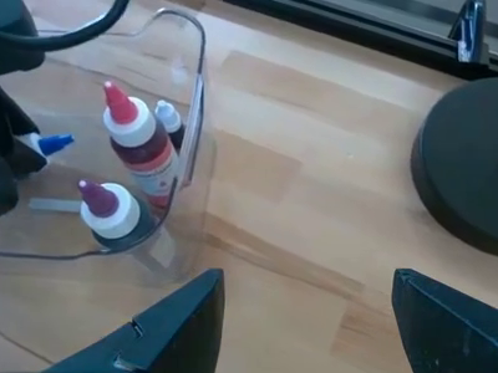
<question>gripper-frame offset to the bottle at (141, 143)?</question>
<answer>left 79 mm, up 21 mm, forward 107 mm</answer>
